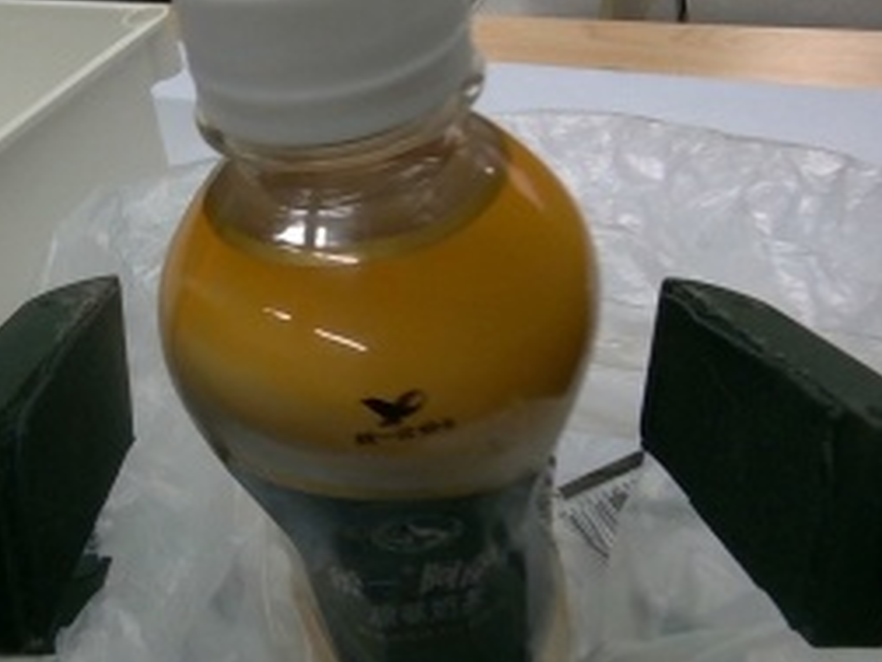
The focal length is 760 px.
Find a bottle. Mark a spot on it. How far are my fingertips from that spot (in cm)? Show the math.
Where the fingertips would meet: at (404, 344), depth ≈ 11.2 cm
Bottle: at (379, 267), depth ≈ 8.3 cm
Ahead = object depth - fingertip depth = 8.3 - 11.2 = -2.9 cm
Right of the fingertips ≈ -0.5 cm
Down from the fingertips ≈ -1.0 cm
Total distance = sqrt(ahead^2 + right^2 + down^2) = sqrt((-2.9)^2 + (-0.5)^2 + (-1.0)^2) = 3.1 cm
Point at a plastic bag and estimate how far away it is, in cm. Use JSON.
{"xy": [194, 586], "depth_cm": 19.6}
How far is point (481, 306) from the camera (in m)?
0.083
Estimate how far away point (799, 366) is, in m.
0.076
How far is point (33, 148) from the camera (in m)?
0.255
